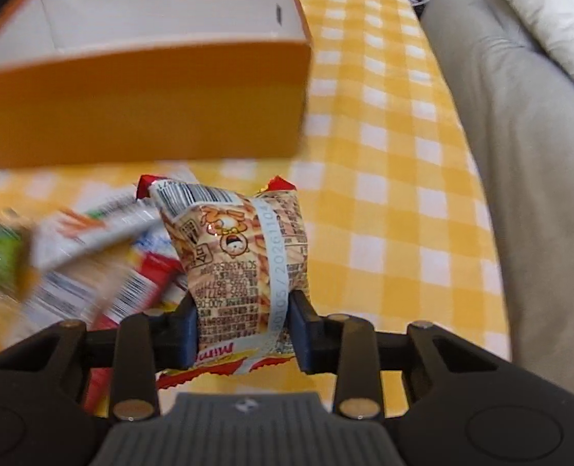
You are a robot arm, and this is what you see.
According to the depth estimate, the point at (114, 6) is 36.2 centimetres from the camera.
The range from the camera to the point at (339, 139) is 34.0 centimetres.
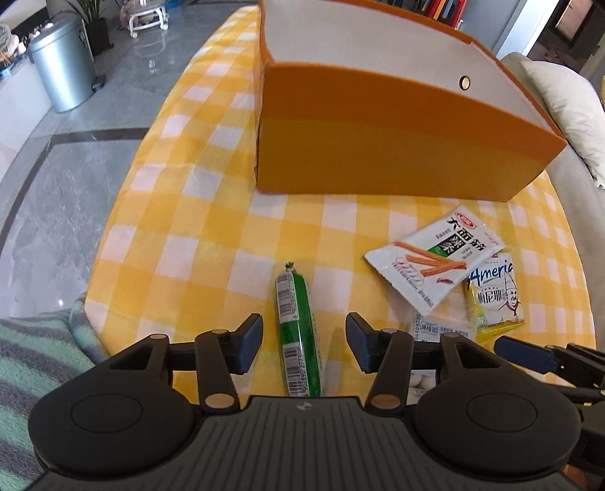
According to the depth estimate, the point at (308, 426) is 5.2 centimetres from the camera.
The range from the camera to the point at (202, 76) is 27.7 centimetres.
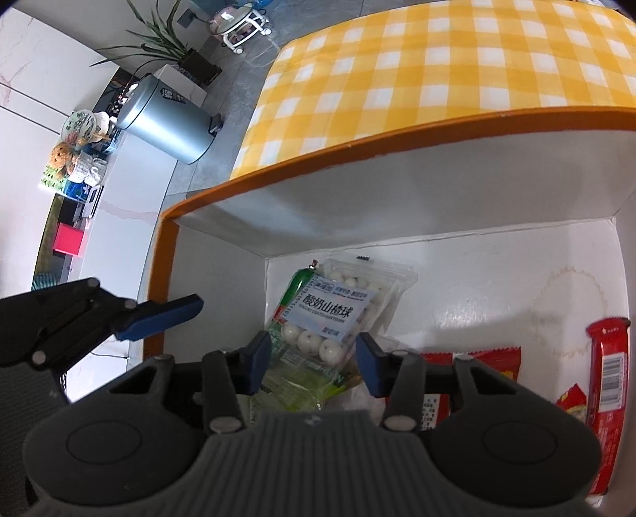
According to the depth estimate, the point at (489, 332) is 16.1 centimetres from the camera.
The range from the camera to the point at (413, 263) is 19.6 centimetres.
